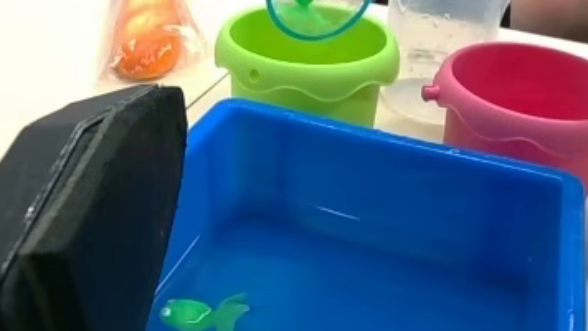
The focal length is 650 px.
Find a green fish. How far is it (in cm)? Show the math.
Location: (192, 316)
Edges: (161, 317), (238, 317)
Apparent size = 238 - 161 = 77 px
True size ≈ 3.4 cm
Depth = focal length * true size / apparent size = 650 * 3.4 / 77 = 28.7 cm
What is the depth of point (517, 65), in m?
0.374
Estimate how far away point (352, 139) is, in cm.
32.3
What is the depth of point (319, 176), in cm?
33.7
